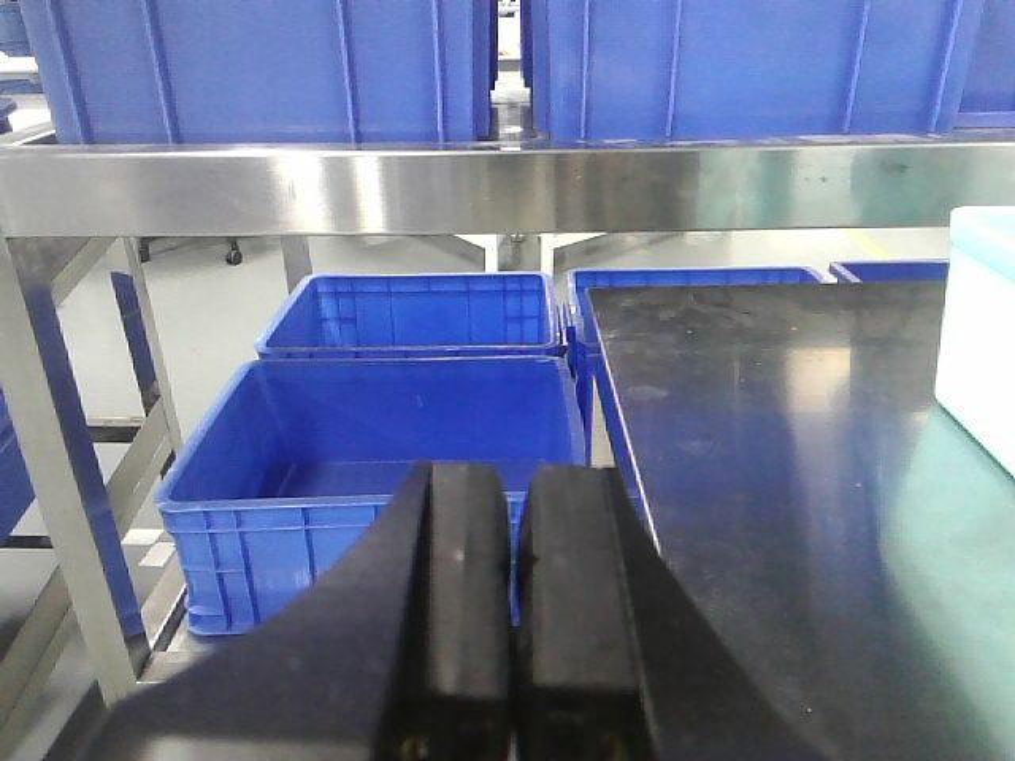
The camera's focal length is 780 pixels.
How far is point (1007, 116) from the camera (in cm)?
67.7
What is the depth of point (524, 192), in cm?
56.6
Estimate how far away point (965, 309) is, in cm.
38.8
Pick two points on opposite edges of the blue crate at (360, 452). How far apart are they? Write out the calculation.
Physical size ≈ 51.1 cm
Edges: (166, 528), (567, 373)
Size in the image = √((567 - 166)² + (528 - 373)²) = 430 px
